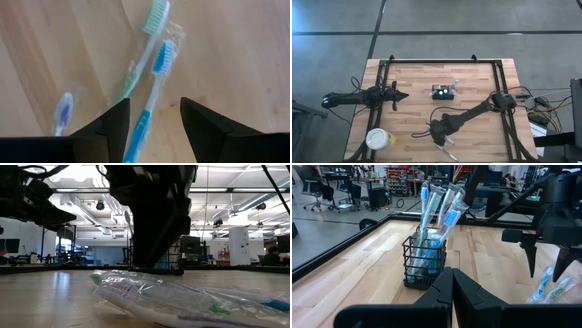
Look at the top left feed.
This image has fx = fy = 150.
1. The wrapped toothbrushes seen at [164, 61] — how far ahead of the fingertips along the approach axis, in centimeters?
2.9cm from the fingertips.
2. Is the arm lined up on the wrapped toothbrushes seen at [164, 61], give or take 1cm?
Nope.
